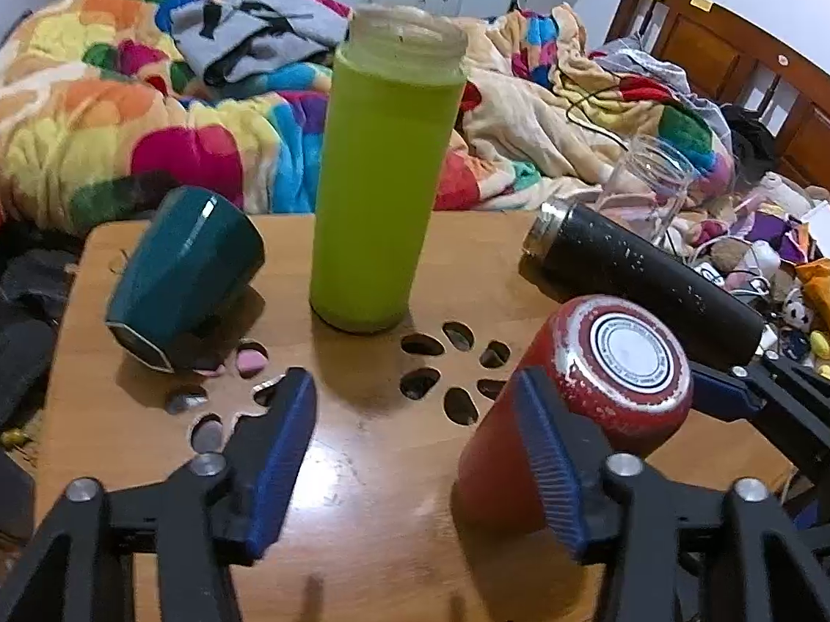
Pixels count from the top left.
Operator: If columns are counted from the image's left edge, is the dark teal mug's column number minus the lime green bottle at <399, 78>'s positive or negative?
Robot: negative
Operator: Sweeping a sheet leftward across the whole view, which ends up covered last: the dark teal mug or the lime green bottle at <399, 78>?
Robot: the dark teal mug
